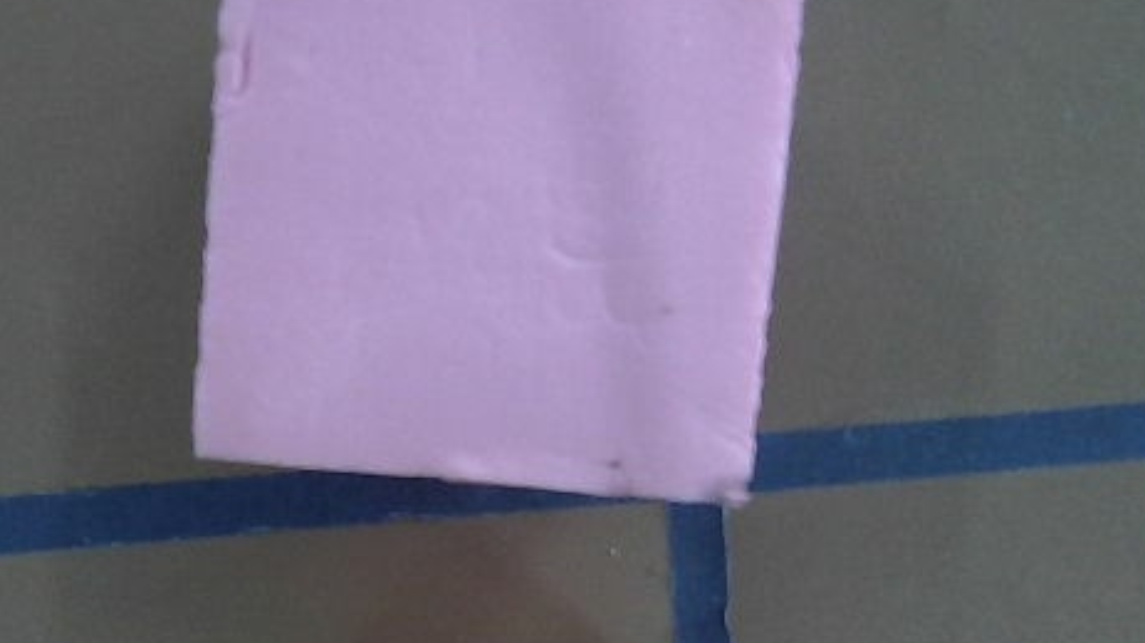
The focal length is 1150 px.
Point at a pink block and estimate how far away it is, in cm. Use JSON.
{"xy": [495, 184], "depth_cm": 12.2}
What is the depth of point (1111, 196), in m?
0.184
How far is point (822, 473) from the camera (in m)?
0.188
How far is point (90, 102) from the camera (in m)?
0.177
